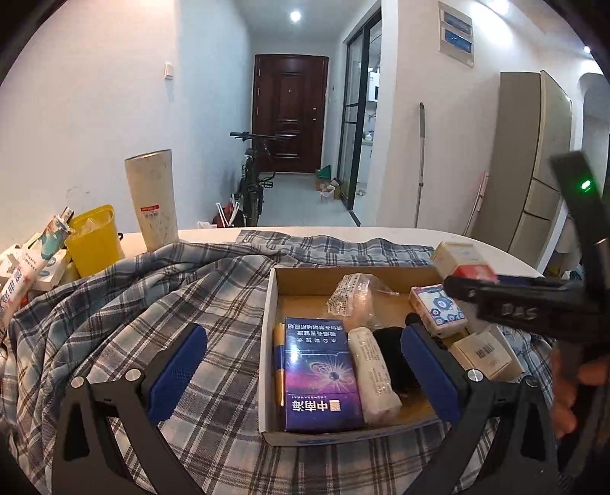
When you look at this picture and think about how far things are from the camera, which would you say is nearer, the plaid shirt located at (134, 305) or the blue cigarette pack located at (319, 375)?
That's the blue cigarette pack.
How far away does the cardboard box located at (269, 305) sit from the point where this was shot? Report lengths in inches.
Estimated at 8.4 in.
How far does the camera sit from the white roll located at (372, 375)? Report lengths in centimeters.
13.3 cm or so.
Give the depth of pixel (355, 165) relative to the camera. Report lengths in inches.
94.4 in.
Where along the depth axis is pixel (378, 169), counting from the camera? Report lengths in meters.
I'd estimate 1.499 m.
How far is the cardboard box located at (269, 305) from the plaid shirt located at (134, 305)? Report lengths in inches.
The distance is about 6.1 in.
